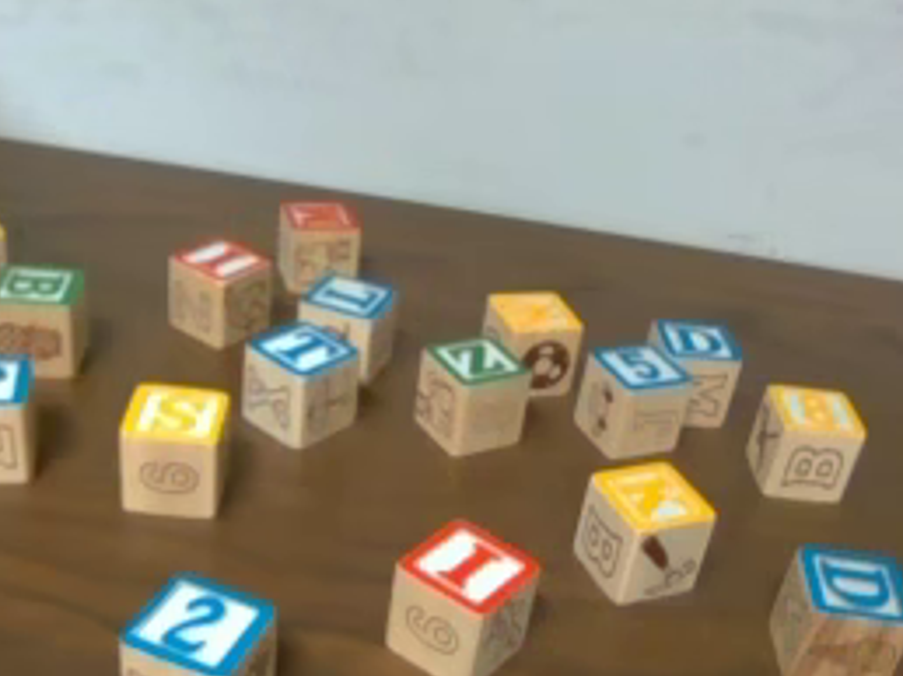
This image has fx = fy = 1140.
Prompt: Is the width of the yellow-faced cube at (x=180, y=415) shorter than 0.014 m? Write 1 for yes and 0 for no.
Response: 0

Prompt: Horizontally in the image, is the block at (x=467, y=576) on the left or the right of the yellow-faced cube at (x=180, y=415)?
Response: right

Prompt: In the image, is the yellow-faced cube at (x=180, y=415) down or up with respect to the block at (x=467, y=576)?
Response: up

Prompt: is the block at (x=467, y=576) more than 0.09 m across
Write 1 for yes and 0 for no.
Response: 0

